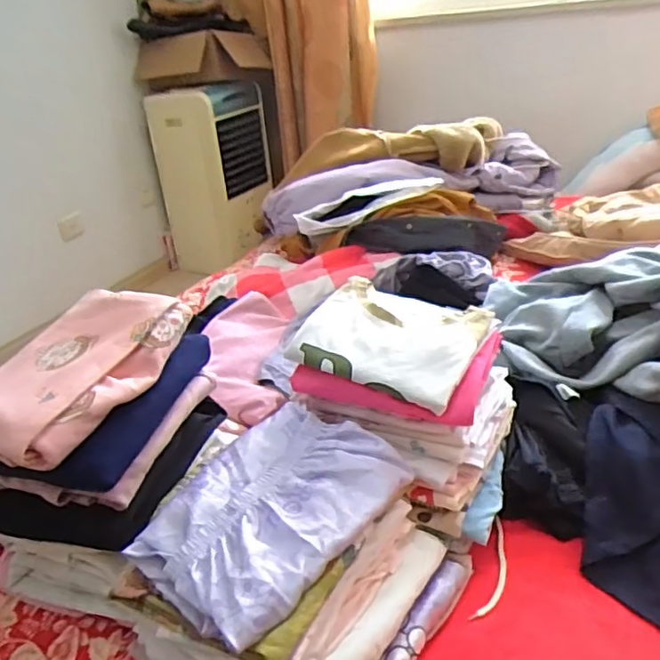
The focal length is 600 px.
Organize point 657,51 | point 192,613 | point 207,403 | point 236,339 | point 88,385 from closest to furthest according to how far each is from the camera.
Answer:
point 192,613 → point 88,385 → point 207,403 → point 236,339 → point 657,51

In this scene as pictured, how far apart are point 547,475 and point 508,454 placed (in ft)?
0.186

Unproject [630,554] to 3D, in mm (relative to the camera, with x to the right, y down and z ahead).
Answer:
(366, 274, 735)

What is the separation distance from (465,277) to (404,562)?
69.1 cm

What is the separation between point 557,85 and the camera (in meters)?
2.473

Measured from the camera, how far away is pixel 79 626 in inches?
27.83

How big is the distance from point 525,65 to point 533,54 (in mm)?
48

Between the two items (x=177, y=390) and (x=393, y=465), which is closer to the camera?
(x=393, y=465)

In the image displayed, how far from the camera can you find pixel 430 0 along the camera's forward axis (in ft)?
7.796

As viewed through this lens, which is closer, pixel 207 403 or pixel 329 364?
pixel 329 364

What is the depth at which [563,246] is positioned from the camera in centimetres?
144.3

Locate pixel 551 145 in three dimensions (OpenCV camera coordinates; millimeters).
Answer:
(953, -793, 2589)

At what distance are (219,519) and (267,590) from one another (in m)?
0.099

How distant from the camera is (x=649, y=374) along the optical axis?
32.97 inches

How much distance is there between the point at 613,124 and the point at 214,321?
6.769ft

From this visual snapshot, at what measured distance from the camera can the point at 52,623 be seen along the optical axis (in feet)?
2.368

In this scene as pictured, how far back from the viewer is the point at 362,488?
2.053ft

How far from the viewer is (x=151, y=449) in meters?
0.692

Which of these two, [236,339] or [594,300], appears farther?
[236,339]

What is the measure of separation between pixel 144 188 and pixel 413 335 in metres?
2.380

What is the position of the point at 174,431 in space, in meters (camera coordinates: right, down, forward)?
(-0.189, 0.124, 0.734)

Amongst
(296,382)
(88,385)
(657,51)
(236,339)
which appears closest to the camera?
(88,385)

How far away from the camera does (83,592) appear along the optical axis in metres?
0.706
